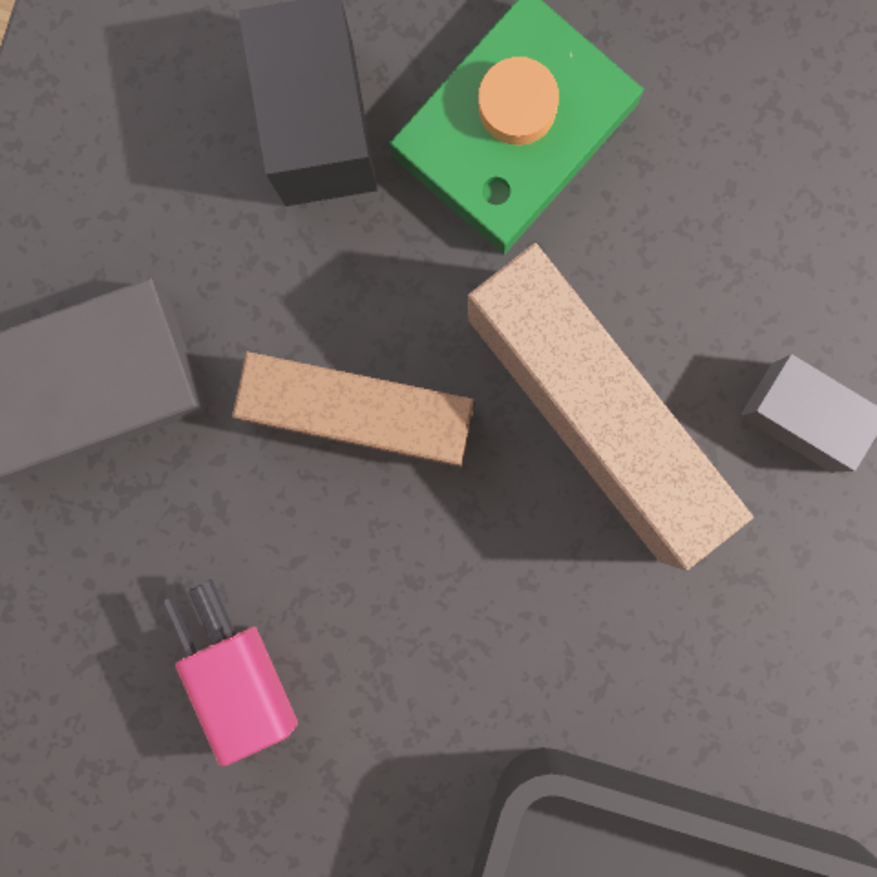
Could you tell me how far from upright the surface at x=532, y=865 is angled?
90 degrees.
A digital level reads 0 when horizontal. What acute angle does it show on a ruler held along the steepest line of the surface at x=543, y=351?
0 degrees.
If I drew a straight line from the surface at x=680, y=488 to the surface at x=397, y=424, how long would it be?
3.4 inches.
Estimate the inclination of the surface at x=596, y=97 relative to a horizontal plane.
0 degrees.
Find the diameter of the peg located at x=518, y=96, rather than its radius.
0.9 inches.
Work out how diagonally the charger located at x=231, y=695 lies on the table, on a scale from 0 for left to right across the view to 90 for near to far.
66 degrees.
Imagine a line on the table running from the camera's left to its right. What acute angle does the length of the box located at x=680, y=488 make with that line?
52 degrees.
